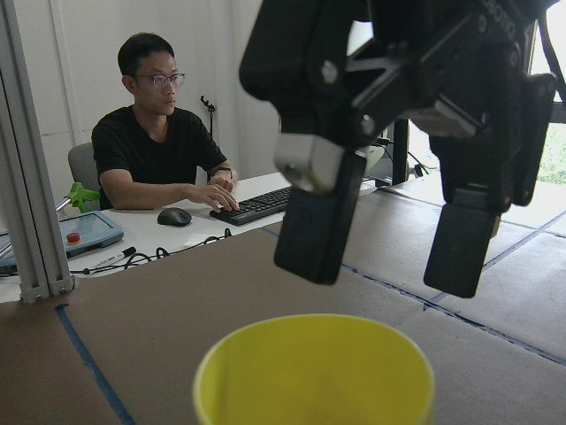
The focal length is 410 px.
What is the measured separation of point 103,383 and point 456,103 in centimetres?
44.7

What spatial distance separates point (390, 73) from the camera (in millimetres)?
143

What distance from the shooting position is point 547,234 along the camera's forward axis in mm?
798

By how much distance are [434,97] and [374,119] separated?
27 mm

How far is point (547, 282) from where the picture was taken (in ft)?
2.047

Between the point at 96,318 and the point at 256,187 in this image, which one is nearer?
the point at 96,318

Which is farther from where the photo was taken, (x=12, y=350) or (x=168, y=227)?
(x=168, y=227)

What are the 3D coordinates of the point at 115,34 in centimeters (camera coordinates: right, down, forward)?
(-101.5, -109.2, 248.0)

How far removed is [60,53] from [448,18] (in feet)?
8.720

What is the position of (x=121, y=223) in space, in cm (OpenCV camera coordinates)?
(-48.2, 2.6, 122.6)

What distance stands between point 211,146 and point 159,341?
123.8 centimetres

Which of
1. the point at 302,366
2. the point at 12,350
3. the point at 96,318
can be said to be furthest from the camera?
the point at 96,318

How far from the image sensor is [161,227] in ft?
3.890

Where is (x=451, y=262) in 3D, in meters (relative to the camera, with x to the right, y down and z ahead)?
(0.089, 0.025, 0.218)

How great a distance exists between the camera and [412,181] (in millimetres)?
1205

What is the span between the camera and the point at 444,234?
8.70 inches

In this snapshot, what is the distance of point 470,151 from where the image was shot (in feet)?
0.633

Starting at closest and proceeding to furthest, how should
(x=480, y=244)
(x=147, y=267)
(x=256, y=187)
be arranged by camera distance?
1. (x=480, y=244)
2. (x=147, y=267)
3. (x=256, y=187)

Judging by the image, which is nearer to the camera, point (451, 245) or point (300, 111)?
point (300, 111)

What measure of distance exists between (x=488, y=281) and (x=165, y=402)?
0.493m

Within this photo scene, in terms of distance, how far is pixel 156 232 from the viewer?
3.769 feet

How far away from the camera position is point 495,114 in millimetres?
176

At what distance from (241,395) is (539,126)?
180 mm
